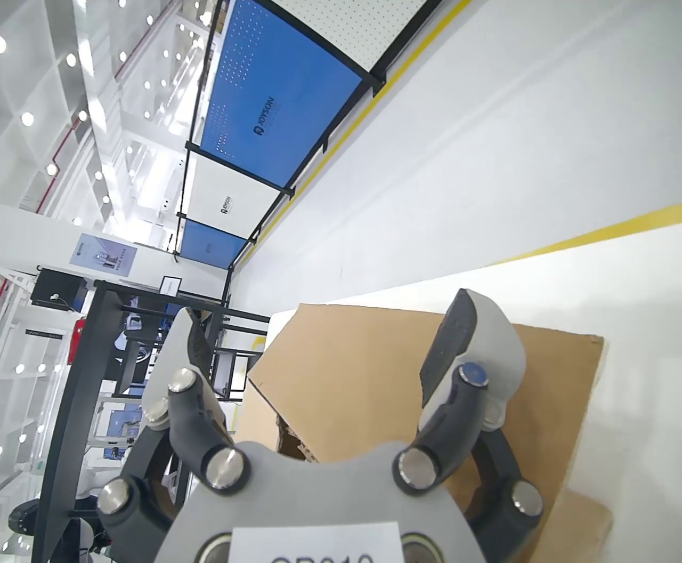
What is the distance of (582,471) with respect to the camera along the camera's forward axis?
16.1 centimetres

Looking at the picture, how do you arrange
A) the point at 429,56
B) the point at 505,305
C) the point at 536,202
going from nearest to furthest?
1. the point at 505,305
2. the point at 536,202
3. the point at 429,56

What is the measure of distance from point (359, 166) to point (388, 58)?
2.482 feet

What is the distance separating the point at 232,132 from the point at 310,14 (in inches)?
47.61

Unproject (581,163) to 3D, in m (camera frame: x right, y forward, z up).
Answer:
(0.748, 0.690, 0.358)

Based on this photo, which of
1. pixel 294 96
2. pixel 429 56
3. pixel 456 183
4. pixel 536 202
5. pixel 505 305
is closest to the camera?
pixel 505 305

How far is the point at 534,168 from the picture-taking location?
811mm

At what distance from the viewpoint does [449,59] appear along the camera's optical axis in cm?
129.2

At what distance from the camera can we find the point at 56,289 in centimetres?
286.5

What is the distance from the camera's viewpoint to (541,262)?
21.8 cm

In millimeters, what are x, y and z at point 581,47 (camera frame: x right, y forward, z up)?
(857, 722, 801)

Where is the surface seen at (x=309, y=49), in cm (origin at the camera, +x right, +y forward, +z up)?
(-12.8, 165.3, 159.7)

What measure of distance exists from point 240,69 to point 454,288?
7.637ft

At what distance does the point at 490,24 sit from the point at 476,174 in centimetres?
81.6

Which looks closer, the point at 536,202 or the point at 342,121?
the point at 536,202

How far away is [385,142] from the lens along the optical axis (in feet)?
5.42

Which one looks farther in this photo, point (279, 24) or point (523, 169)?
point (279, 24)

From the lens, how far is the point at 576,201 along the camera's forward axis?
2.255 feet

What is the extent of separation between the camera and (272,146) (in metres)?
2.46

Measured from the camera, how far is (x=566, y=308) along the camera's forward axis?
195 millimetres

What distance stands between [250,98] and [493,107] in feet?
6.03

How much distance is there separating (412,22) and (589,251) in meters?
2.05

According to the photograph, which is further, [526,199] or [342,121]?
[342,121]
